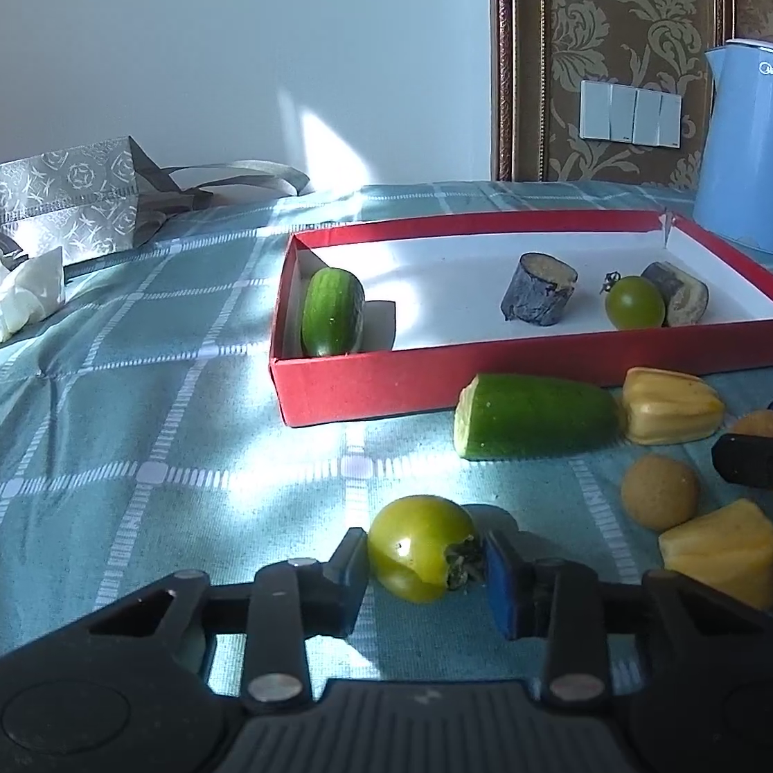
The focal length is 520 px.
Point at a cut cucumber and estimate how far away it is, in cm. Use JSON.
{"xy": [537, 416], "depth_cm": 19.0}
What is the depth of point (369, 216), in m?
0.478
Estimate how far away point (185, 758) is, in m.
0.044
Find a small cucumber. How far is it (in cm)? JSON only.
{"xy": [333, 311], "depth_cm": 24.6}
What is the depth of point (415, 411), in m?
0.230
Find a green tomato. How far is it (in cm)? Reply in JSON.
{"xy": [423, 557], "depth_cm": 13.4}
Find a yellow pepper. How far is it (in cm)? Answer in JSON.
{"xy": [672, 406], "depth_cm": 19.9}
